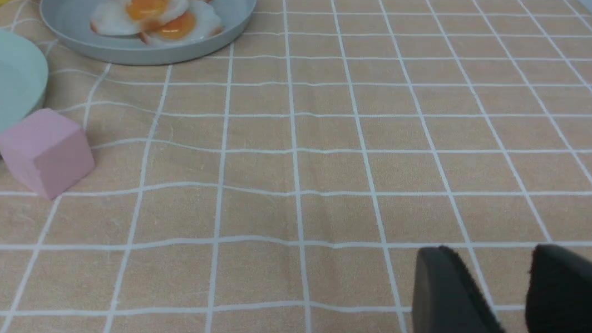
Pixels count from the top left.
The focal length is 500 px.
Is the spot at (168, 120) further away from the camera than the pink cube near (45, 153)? Yes.
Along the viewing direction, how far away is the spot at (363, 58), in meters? 0.463 meters.
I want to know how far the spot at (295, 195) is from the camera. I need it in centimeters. 33.3 centimeters.
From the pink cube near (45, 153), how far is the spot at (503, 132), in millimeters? 324 millimeters.
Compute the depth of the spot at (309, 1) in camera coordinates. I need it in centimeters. 53.7 centimeters.
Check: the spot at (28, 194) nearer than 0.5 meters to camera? Yes.
